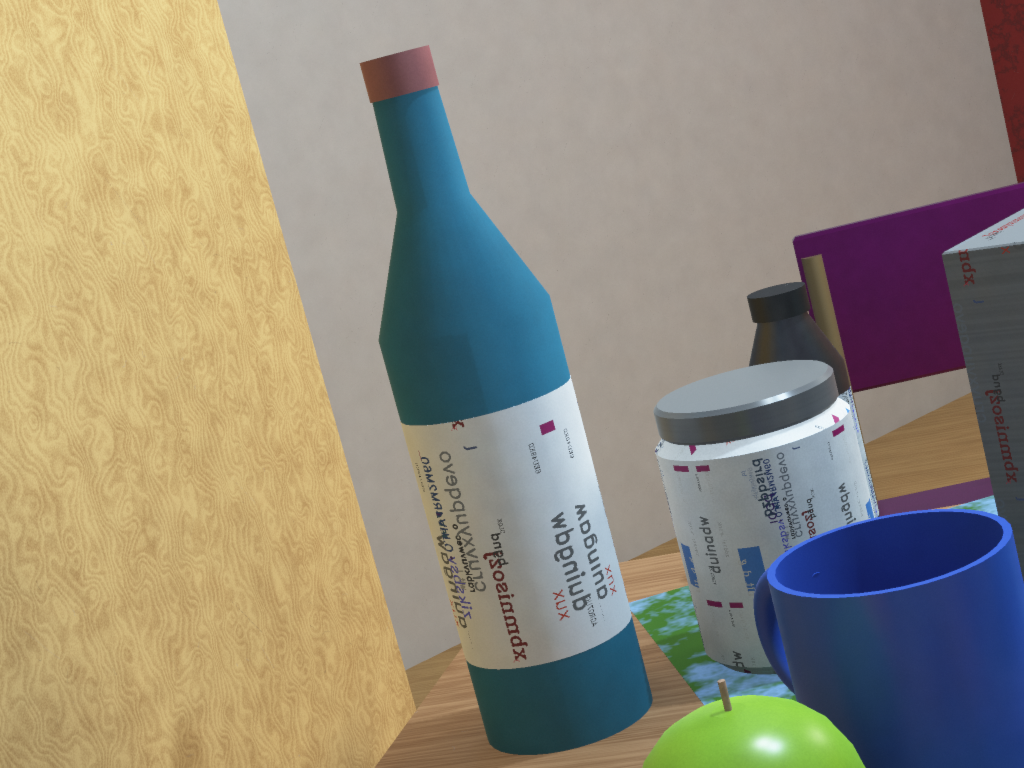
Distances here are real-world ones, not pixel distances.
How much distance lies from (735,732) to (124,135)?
1.533 feet

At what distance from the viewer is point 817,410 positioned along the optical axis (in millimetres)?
790

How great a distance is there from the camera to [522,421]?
2.497ft

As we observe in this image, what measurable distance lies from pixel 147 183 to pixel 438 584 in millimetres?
3055

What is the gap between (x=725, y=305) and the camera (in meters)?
4.410

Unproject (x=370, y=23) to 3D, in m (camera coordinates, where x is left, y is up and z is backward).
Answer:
(0.294, 0.749, -3.823)

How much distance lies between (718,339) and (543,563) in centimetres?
366.2

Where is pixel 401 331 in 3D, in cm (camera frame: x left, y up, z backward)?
(4.6, 2.2, -76.4)

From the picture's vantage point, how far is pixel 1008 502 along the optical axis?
0.764 m

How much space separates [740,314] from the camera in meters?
4.439

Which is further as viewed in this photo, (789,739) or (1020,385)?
(1020,385)

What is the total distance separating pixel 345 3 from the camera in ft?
12.425

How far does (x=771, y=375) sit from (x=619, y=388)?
133.51 inches

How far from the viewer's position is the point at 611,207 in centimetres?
420.3

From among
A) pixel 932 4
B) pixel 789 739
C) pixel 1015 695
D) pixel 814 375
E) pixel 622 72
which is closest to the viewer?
pixel 789 739

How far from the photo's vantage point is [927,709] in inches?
24.61

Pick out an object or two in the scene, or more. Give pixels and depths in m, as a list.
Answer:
- jar (754, 486): 0.783 m
- bottle (498, 446): 0.760 m
